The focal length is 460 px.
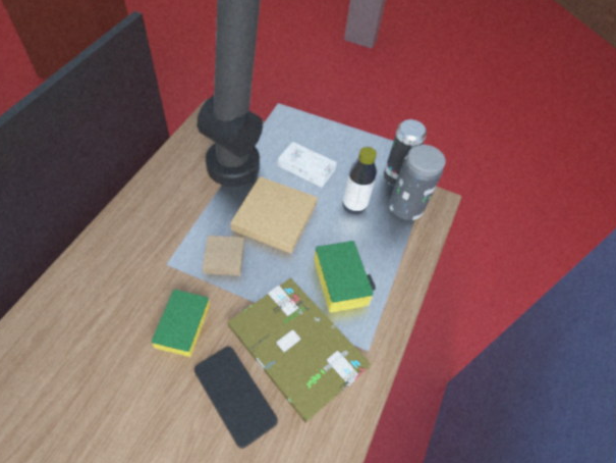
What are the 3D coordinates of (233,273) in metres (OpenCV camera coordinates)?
(-0.131, 0.074, 0.804)

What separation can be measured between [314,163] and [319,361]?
409mm

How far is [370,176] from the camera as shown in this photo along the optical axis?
82.4cm

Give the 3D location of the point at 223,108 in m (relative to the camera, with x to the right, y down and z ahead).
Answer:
(-0.147, -0.213, 0.800)

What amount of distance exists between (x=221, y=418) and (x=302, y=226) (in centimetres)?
36.0

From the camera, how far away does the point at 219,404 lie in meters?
0.675

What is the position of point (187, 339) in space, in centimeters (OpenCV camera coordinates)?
(-18.8, 16.8, 71.0)

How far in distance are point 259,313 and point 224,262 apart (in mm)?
112

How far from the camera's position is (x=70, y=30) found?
200.1 centimetres

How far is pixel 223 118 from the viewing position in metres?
0.814

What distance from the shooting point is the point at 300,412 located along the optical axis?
669 millimetres

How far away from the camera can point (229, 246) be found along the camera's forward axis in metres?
0.816

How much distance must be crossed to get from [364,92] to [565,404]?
6.632 ft

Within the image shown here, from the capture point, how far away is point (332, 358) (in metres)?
0.720

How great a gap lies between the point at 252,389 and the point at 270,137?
0.548m

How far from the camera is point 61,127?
2.902ft

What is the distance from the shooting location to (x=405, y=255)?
86.5 centimetres
